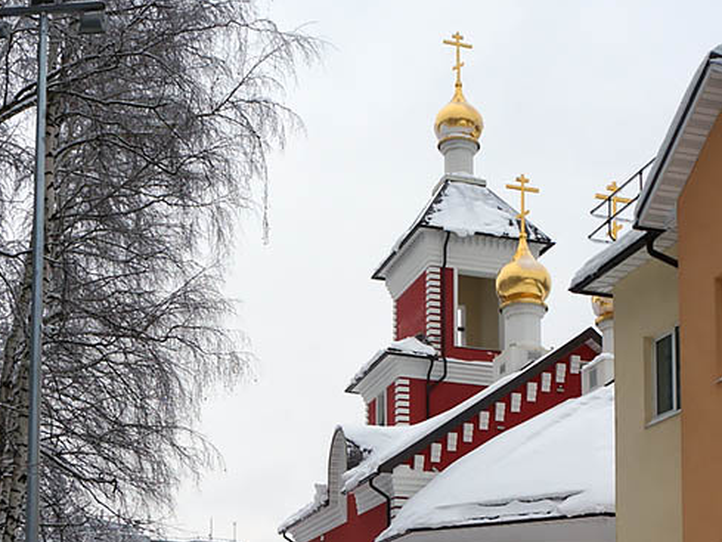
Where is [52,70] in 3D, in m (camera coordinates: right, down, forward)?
(-3.73, -2.43, 17.33)

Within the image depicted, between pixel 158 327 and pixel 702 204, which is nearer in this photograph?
pixel 702 204

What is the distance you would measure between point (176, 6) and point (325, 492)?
2179cm

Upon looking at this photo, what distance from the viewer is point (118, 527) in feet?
79.7

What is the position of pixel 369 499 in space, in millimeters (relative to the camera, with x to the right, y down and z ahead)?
(200, 5183, 32274)

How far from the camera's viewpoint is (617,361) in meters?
19.3

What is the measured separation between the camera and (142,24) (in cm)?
1676

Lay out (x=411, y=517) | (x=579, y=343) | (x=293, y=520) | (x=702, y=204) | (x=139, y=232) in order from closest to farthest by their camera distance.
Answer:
(x=702, y=204), (x=139, y=232), (x=411, y=517), (x=579, y=343), (x=293, y=520)

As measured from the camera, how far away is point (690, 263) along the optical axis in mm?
15986

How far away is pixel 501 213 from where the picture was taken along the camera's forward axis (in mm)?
40415

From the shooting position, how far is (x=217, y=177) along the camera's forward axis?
59.5ft

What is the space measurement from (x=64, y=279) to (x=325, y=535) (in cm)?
1922

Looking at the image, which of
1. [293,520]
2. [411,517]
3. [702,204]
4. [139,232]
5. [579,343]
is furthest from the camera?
[293,520]

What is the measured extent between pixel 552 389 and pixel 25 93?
19915 mm

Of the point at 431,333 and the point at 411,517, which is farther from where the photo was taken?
the point at 431,333

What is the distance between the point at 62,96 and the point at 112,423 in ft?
16.4

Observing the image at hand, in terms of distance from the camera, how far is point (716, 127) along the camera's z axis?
50.9 ft

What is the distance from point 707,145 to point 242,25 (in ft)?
19.2

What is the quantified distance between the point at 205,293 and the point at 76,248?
6.34 ft

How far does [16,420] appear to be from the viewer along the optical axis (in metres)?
19.9

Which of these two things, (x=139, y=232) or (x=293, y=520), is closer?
(x=139, y=232)

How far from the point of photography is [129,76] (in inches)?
668

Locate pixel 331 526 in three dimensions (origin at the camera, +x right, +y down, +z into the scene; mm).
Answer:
(-751, 6495, 36229)
